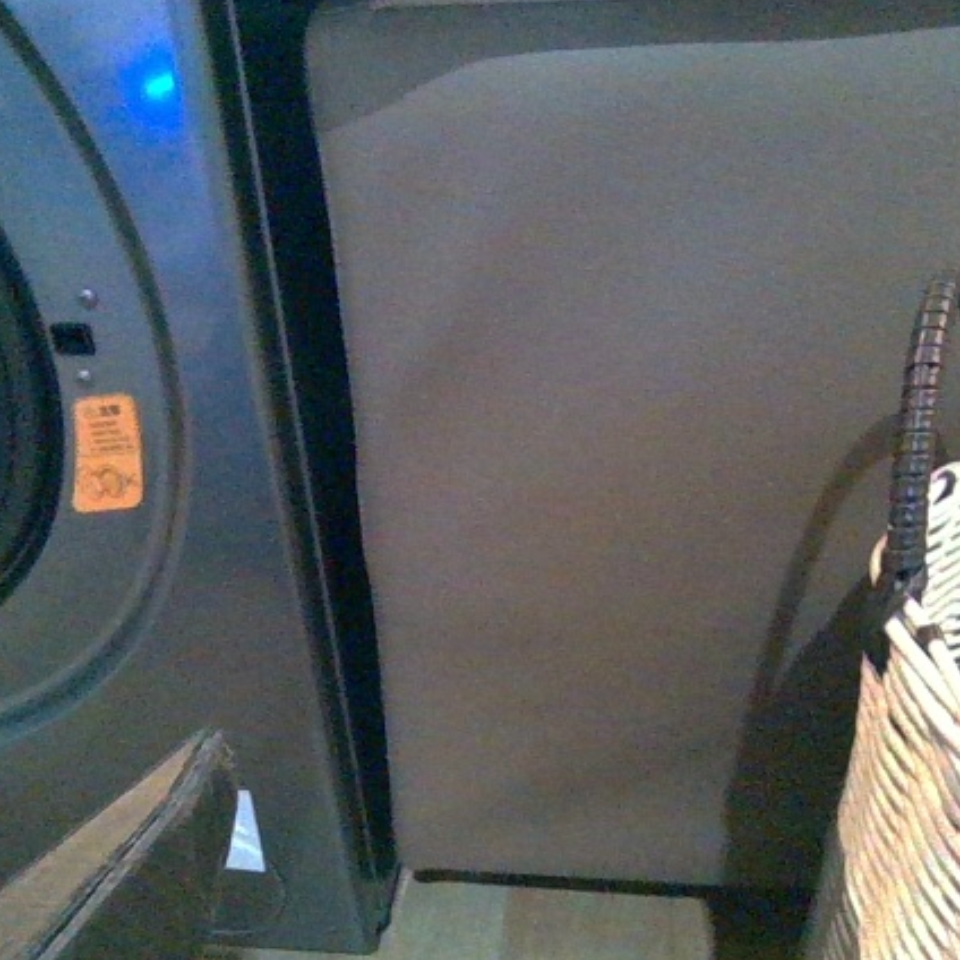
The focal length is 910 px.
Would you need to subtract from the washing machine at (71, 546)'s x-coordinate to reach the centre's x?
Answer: no
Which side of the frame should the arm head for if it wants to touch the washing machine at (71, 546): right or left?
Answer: left
